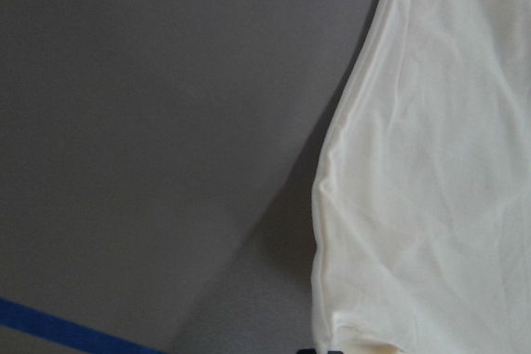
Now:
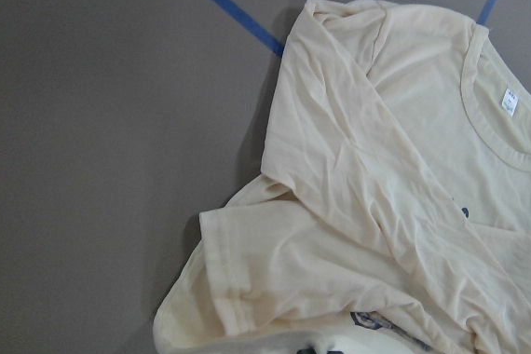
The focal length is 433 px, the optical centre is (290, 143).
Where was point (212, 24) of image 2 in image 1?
out of view
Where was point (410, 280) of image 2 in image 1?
out of view
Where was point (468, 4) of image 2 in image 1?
out of view
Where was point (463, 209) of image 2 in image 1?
out of view
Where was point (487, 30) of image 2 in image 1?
out of view
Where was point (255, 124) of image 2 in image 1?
out of view
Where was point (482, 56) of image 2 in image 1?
out of view
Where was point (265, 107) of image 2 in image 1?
out of view
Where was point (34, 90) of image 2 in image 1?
out of view
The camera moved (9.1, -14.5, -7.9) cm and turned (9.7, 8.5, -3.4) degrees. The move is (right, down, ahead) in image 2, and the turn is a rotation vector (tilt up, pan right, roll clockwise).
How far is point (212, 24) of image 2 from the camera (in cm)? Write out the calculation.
Match in image 1: out of view, so can't triangulate
Depth by eye ≈ 32.1 cm
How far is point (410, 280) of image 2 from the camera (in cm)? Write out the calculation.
Match in image 1: out of view, so can't triangulate
Depth by eye ≈ 38.7 cm
